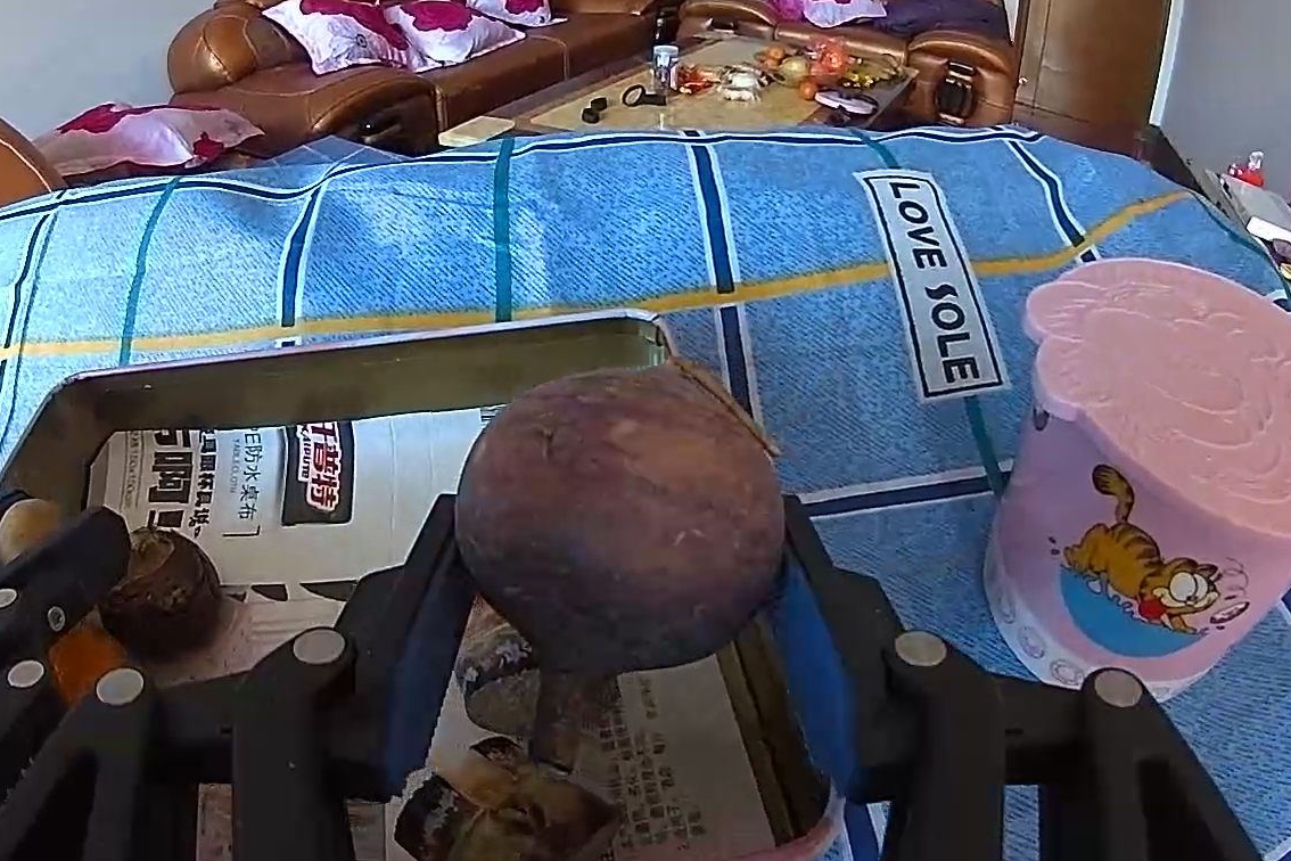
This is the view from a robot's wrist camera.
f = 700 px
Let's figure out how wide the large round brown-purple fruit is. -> Roughly 45 millimetres
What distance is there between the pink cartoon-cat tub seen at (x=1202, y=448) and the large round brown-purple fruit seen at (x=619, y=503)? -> Roughly 114 millimetres
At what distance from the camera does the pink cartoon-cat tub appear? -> Roughly 98 millimetres
